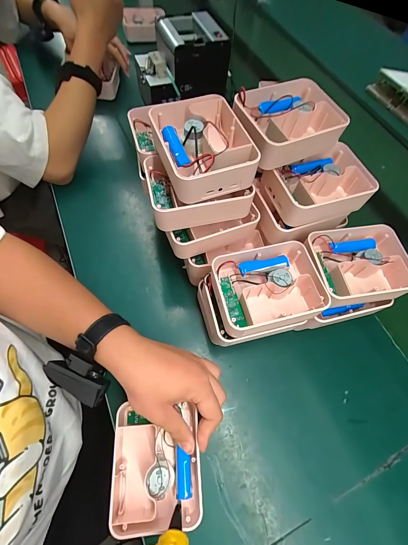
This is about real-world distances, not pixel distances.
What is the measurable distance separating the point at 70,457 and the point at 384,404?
0.465 m

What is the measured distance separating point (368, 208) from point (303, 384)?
0.370 meters

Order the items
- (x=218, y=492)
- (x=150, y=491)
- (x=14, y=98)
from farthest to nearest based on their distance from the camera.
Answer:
(x=14, y=98)
(x=218, y=492)
(x=150, y=491)

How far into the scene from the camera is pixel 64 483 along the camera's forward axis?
377 mm

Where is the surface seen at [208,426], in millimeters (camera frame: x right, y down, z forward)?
(5, 177, 301)

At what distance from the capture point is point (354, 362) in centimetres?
40.7

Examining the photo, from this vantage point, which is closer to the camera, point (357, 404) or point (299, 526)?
point (299, 526)

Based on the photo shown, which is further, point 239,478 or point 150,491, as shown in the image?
point 239,478

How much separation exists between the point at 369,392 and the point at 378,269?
18.3cm

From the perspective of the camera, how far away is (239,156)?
0.985 feet

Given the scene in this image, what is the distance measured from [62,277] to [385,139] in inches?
31.69

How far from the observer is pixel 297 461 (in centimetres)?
34.3

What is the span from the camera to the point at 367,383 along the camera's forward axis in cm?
39.3

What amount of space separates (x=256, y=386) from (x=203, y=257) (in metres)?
0.204

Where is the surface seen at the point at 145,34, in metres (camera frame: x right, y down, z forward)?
(-0.158, -0.649, 0.714)

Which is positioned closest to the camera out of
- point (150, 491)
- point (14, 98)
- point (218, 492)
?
point (150, 491)

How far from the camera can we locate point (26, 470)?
11.82 inches

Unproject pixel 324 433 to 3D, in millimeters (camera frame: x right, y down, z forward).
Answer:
(165, 220, 359)

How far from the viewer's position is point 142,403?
0.936 feet

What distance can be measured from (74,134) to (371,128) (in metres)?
0.733

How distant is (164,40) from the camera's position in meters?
0.573

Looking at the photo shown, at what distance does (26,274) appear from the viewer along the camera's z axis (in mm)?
331

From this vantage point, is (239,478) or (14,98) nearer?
(239,478)
